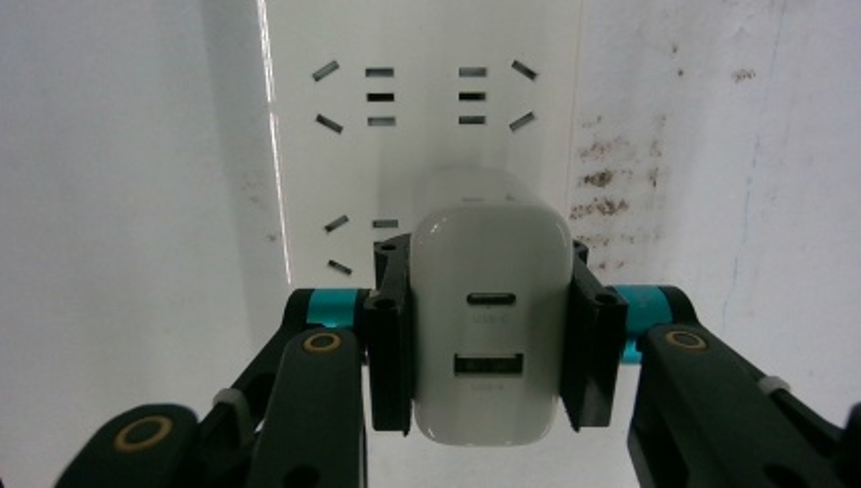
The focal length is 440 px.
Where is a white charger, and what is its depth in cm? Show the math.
Position in the image: (492, 251)
Endpoints: (415, 307), (565, 307)
Span in pixels = 565 − 415 = 150 px
True span ≈ 2.9 cm
Depth = focal length × true span / span in pixels = 440 × 2.9 / 150 = 8.5 cm
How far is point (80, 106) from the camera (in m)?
0.141
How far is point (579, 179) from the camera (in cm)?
16.0
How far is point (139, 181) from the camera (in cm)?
14.9
